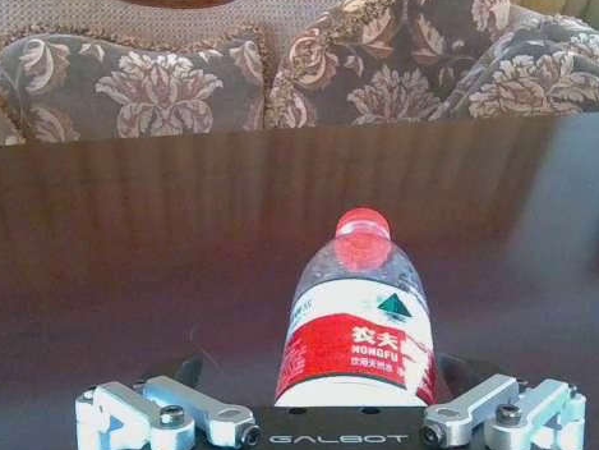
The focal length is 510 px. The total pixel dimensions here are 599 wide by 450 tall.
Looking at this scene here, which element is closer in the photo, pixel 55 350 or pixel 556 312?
pixel 55 350

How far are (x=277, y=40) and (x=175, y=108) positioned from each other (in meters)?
0.408

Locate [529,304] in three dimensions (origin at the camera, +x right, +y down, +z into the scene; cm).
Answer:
(14.2, 4.9, 30.8)

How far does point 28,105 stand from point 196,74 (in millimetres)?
418

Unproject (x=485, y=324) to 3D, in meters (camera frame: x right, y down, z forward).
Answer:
(0.109, 0.058, 0.291)

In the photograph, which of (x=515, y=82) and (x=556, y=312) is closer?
(x=556, y=312)

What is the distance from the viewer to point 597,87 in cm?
113.7

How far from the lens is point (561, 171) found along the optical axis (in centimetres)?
45.8

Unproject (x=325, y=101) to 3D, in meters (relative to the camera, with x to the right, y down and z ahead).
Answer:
(0.072, -0.347, 1.438)

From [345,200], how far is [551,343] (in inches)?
6.91

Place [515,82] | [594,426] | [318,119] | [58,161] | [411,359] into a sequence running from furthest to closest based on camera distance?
[318,119], [515,82], [58,161], [594,426], [411,359]

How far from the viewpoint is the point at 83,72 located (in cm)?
122.9

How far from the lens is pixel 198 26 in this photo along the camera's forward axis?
57.54 inches

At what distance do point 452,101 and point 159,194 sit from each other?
1243mm

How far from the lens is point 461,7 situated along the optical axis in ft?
4.750

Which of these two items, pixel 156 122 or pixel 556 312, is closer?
pixel 556 312

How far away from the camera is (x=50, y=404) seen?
0.225 m

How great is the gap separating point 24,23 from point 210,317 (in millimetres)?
1380

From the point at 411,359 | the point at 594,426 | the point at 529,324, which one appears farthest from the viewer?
the point at 529,324

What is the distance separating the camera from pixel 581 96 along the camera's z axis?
114.3cm

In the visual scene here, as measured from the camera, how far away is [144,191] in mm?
379

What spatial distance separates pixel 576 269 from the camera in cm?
34.2

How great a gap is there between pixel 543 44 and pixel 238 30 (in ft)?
2.640
